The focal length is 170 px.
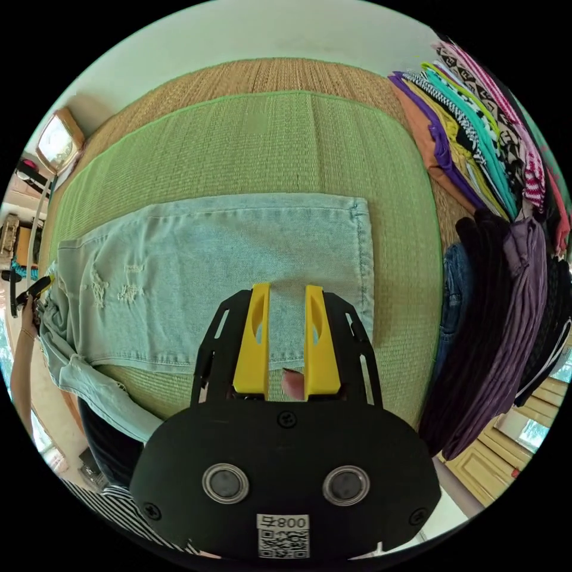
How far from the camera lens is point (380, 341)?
0.566 feet

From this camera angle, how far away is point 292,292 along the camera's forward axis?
6.64 inches

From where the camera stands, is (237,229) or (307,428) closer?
(307,428)

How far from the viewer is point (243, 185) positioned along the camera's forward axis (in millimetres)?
164

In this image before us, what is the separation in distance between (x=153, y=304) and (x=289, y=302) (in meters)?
0.166

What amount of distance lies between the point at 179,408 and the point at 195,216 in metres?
0.259

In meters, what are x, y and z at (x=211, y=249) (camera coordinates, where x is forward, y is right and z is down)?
(0.169, -0.083, -0.045)

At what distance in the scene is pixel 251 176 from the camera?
0.163 meters

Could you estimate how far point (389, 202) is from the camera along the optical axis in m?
0.163

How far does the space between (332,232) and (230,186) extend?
128 mm

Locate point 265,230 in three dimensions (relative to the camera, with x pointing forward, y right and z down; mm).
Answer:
(167, -23, -64)

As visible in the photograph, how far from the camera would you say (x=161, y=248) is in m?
0.167

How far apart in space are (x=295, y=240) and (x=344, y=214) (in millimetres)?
63

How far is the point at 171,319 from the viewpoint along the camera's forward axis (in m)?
0.166

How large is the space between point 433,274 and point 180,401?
382 millimetres

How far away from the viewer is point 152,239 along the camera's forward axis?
0.166 m

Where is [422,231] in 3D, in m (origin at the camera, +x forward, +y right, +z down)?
(0.165, 0.175, -0.077)

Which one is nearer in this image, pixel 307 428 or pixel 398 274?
pixel 307 428

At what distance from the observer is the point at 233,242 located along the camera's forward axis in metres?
0.168

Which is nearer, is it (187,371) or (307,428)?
(307,428)

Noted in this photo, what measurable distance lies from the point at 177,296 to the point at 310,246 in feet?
0.517
